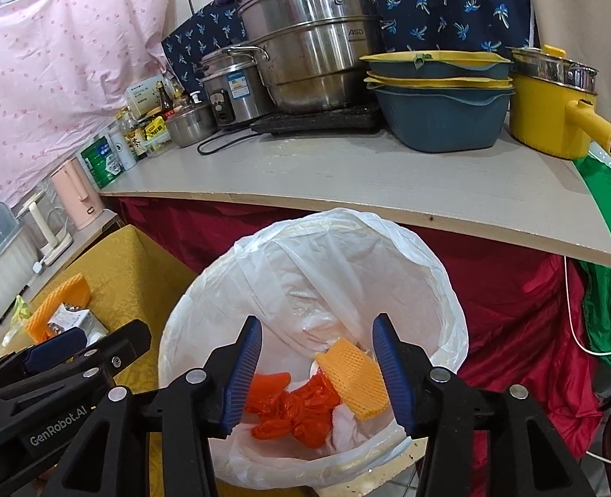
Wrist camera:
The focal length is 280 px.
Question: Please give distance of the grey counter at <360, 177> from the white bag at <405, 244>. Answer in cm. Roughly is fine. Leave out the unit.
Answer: 14

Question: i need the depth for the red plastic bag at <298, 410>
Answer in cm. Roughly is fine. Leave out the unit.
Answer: 29

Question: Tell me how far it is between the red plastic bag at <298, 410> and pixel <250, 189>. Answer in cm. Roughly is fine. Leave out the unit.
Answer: 30

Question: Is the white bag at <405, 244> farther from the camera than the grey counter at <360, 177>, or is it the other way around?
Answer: grey counter

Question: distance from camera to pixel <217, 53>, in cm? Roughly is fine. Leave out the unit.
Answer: 61

